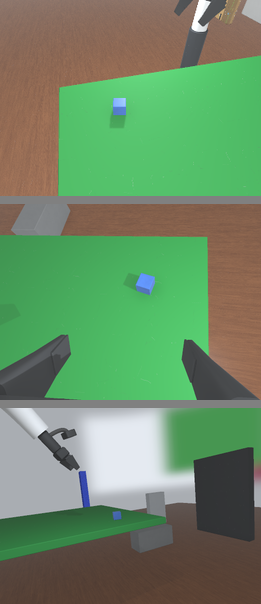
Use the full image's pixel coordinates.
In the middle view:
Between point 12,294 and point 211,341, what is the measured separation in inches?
40.63

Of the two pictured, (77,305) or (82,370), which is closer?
(82,370)

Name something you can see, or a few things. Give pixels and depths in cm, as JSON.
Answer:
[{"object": "cube", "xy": [145, 283], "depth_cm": 36.3}]

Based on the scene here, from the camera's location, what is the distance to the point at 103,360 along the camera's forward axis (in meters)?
0.35

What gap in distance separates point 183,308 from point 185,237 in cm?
21.8

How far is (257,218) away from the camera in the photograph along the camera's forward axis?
3.998 ft

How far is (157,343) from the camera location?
345 millimetres

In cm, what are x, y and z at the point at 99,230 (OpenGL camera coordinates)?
(-29.6, 68.3, -144.6)

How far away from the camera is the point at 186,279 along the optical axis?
1.278 feet

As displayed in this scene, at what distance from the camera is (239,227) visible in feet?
3.99

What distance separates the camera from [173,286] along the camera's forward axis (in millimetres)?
389

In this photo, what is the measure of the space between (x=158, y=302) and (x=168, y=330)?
7.4 cm

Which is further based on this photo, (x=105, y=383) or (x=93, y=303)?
(x=93, y=303)

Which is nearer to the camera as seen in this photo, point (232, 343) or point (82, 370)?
point (82, 370)

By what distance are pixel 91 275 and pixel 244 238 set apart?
4.293ft

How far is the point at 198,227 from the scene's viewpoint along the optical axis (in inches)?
50.37

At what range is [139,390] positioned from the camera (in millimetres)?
316

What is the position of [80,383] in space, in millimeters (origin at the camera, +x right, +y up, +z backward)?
(-112, -183, -340)
